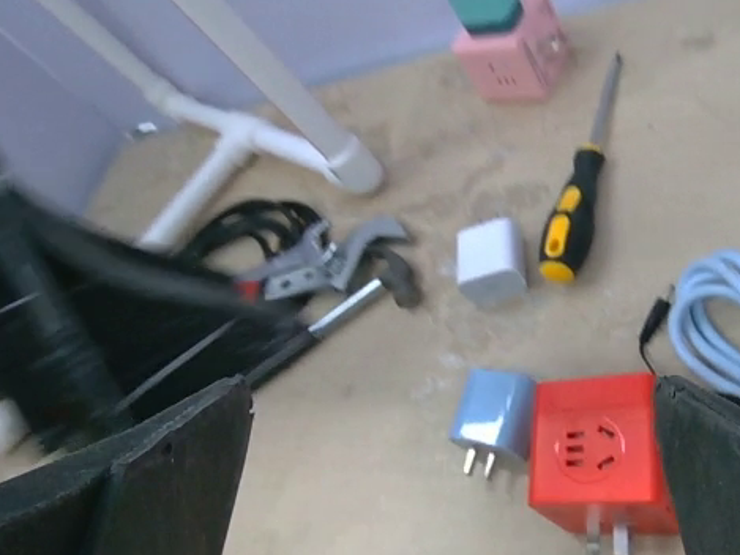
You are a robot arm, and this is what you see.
| the white charger located at (491,260) width | 4.5cm |
| which nearer the blue charger located at (491,424) or the white charger located at (491,260) | the blue charger |
| the screwdriver located at (571,224) depth estimate | 41.1cm |
